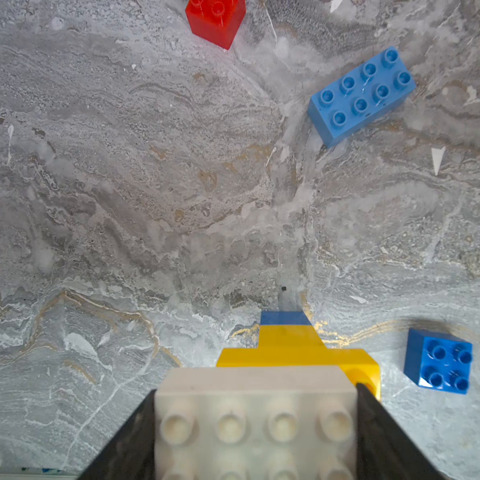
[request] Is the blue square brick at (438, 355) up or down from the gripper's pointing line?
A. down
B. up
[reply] A
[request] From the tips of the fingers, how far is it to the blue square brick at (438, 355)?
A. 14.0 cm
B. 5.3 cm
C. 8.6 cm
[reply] A
